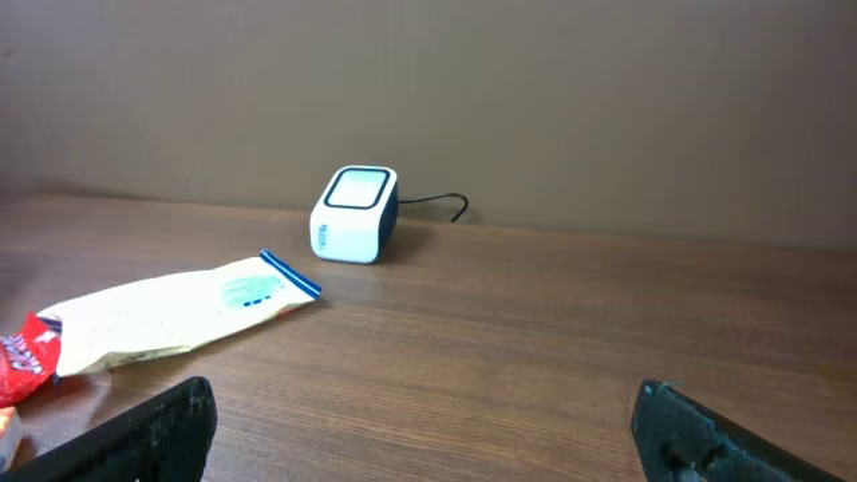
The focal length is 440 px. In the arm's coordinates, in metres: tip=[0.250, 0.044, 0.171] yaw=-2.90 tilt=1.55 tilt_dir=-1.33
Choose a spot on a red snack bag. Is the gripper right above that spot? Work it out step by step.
Red snack bag: at (31, 347)
Spot straight below the gripper: below the picture
Gap right in the picture ≈ -0.336 m
Gap up in the picture ≈ 0.215 m
Picture right, in the arm's axes = (cos(yaw), sin(yaw)) = (cos(-2.90), sin(-2.90)) = (-0.971, -0.239)
Picture up, in the arm's axes = (-sin(yaw), cos(yaw)) = (0.239, -0.971)
Move = gap right × picture right + gap up × picture up = -0.336 × (-0.971, -0.239) + 0.215 × (0.239, -0.971) = (0.378, -0.128) m
Target = tip + move = (0.250, 0.044) + (0.378, -0.128) = (0.628, -0.084) m
Distance to move = √(0.378² + (-0.128)²) = 0.399 m
Lined up (within 0.02 m)? 0.399 ≥ 0.02, so no
